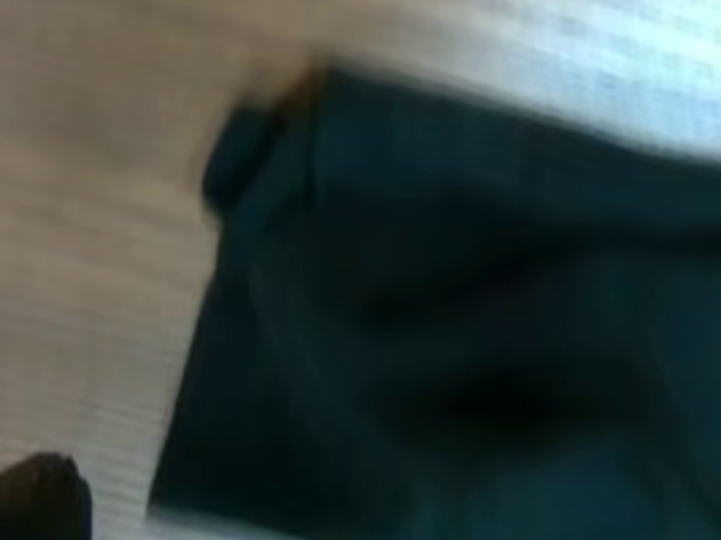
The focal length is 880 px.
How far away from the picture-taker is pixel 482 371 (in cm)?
21.5

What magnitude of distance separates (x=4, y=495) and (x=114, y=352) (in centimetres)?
13.8

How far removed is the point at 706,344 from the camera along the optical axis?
20.6 centimetres

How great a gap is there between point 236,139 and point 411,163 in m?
0.041

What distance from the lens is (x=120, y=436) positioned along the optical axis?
0.230 m

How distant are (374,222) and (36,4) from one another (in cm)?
9.0

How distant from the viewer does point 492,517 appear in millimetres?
222

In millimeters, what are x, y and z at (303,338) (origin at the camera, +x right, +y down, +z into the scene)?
(-12, 16, 215)

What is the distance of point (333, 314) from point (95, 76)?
7.7 centimetres

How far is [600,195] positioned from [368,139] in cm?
5.6

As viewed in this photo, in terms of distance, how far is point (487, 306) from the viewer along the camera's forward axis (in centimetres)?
21.1

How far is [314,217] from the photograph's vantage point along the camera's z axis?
8.27 inches

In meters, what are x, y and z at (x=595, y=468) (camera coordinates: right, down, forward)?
(0.058, 0.049, 0.215)

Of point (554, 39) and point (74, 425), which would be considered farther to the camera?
point (74, 425)

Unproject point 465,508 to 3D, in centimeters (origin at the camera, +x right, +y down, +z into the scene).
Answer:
(2.7, 5.9, 22.2)

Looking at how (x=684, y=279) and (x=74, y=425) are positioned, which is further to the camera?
(x=74, y=425)

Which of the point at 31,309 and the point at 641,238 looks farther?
the point at 31,309

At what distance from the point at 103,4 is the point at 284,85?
4.4 cm

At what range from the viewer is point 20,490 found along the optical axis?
9.2 centimetres

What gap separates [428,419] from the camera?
21.8 cm

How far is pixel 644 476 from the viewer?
0.706 feet
